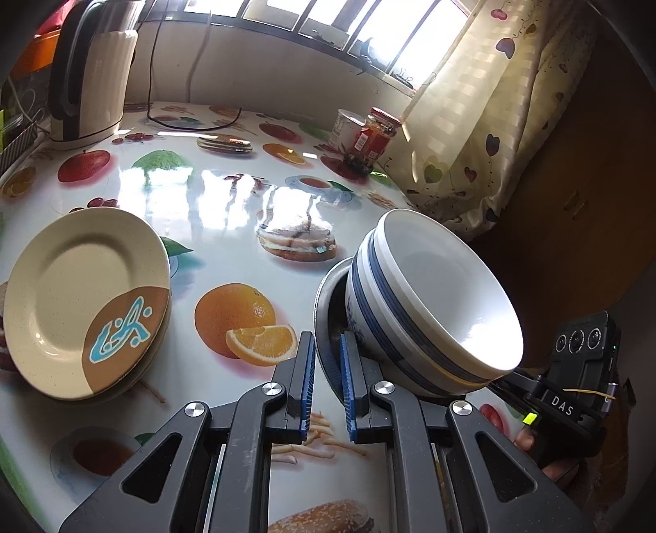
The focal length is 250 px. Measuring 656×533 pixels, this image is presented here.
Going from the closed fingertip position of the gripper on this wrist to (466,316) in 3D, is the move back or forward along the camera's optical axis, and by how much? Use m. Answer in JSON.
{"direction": "forward", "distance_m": 0.020}

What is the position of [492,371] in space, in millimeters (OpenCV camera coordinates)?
(70, 41, 83)

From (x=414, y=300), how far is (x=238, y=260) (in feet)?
0.558

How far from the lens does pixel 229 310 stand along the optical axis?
18.2 centimetres

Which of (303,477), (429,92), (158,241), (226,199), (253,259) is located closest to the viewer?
(303,477)

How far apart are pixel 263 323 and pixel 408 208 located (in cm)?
38.8

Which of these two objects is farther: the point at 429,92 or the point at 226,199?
the point at 429,92

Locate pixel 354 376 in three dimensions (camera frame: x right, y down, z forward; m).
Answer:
(0.010, 0.036, 0.083)

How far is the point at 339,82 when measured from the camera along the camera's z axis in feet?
1.654

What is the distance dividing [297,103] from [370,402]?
0.654 m

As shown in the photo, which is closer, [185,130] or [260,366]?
[260,366]

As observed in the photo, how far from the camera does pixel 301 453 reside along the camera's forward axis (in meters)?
0.137

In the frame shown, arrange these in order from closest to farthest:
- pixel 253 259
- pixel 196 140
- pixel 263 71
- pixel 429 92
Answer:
1. pixel 253 259
2. pixel 196 140
3. pixel 263 71
4. pixel 429 92

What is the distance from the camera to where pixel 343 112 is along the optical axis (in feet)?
1.521

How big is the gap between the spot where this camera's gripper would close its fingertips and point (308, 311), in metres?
0.086

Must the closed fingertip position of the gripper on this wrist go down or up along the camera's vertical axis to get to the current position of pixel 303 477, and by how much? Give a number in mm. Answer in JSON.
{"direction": "down", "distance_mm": 99}

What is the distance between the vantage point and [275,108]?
1.690ft

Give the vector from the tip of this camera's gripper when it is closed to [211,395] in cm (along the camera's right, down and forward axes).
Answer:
(-7.4, 4.4, 0.7)

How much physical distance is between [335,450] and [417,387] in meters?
0.098

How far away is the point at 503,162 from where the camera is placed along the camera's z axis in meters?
0.477

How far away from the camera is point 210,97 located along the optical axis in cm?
42.9

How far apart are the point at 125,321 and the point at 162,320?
0.026 meters

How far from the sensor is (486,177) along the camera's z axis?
1.911ft

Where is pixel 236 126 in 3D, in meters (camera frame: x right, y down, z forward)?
(-0.171, -0.282, 0.397)

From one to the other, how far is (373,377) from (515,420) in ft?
1.160

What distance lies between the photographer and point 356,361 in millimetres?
93
